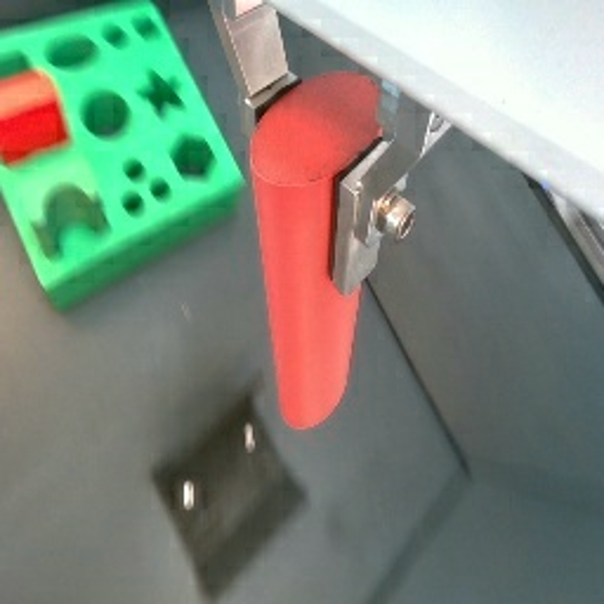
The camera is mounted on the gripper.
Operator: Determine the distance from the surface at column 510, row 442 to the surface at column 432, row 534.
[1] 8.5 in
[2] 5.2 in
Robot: 2
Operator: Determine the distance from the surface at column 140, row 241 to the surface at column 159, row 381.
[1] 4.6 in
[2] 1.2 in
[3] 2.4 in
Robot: 1
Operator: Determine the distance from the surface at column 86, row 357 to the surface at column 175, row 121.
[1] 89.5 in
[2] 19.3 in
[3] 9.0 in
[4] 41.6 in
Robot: 3
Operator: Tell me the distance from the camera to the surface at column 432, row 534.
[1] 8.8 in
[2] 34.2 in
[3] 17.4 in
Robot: 3
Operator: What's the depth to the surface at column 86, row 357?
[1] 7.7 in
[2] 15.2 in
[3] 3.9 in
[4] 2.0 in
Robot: 2
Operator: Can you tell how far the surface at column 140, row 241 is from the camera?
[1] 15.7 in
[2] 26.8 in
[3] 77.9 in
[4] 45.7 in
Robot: 1
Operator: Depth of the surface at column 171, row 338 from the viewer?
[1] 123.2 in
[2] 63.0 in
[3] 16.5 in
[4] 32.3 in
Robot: 3
